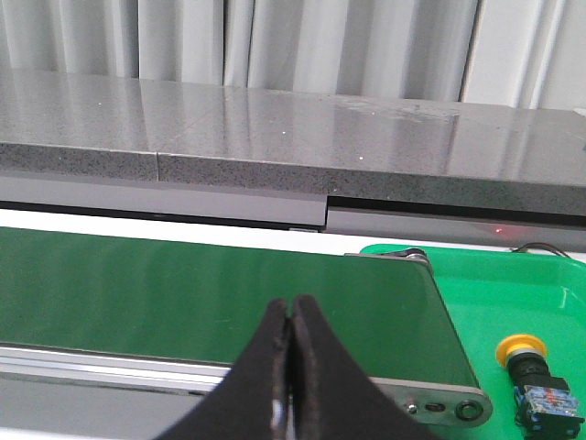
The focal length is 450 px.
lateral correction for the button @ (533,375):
176 mm right
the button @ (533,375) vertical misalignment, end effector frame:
163 mm down
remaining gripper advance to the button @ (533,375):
176 mm
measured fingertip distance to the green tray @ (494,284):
450 mm
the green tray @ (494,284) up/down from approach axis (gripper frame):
183 mm down
